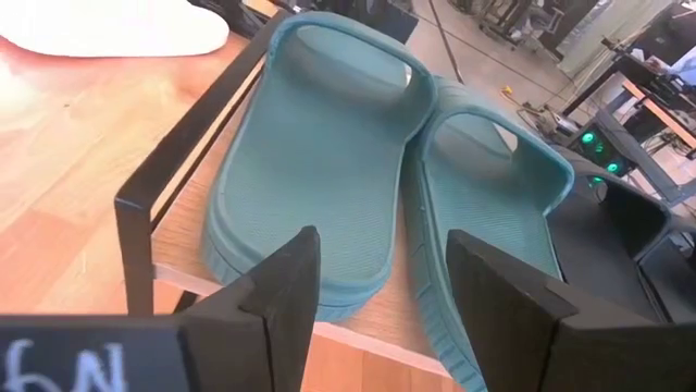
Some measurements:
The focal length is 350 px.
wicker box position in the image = not in frame
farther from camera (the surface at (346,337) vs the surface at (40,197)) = surface at (40,197)
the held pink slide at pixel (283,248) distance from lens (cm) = no held pink slide visible
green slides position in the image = (327,163)
